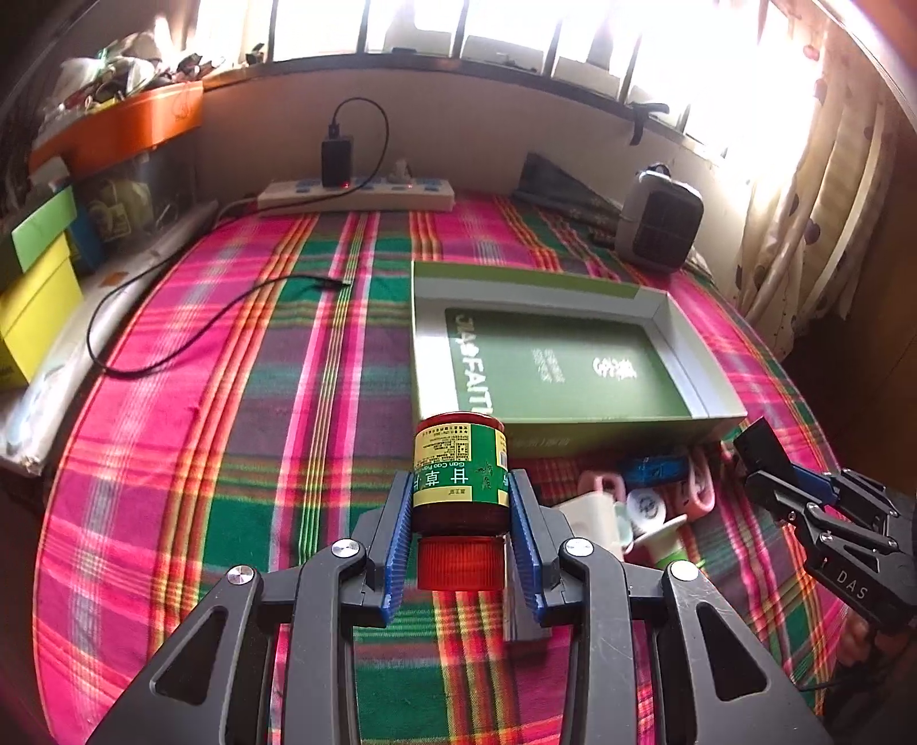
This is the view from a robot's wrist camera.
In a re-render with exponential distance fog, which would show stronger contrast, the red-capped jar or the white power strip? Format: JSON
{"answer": "the red-capped jar"}
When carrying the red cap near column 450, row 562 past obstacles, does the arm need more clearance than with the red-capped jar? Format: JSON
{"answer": "no"}
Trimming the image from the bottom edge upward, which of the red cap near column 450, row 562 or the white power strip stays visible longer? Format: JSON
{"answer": "the white power strip"}
